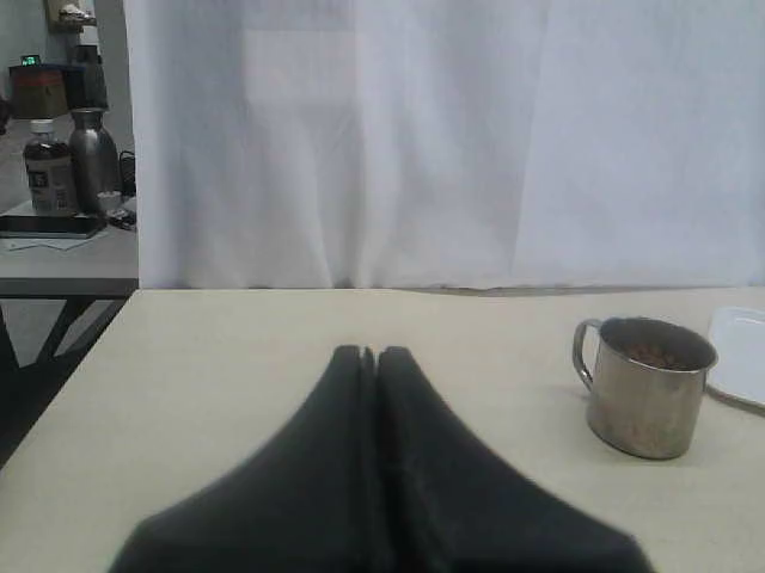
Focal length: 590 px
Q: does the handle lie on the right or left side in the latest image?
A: right
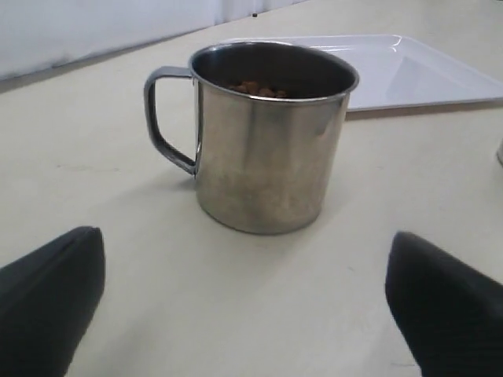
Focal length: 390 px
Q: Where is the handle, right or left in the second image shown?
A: left
